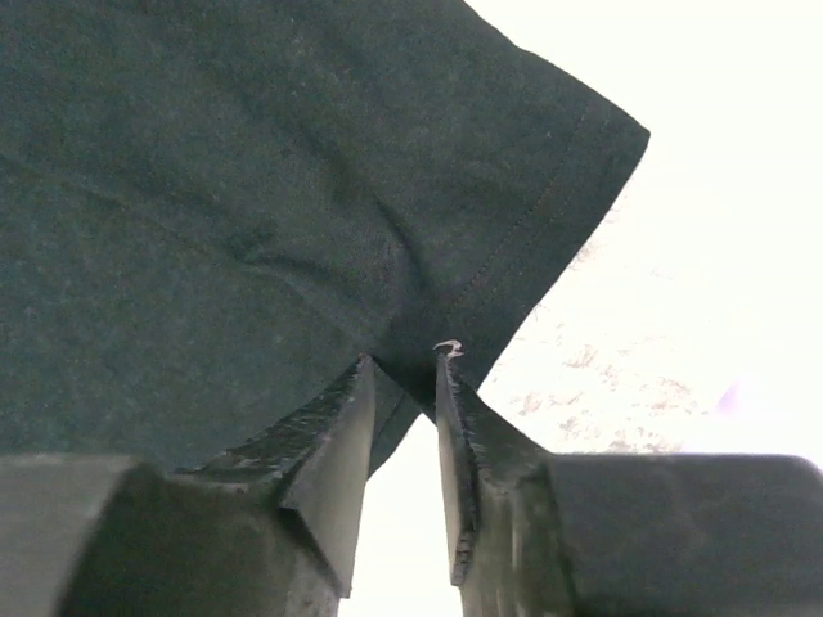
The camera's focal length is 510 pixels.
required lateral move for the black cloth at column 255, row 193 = left
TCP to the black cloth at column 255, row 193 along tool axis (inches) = 1.5
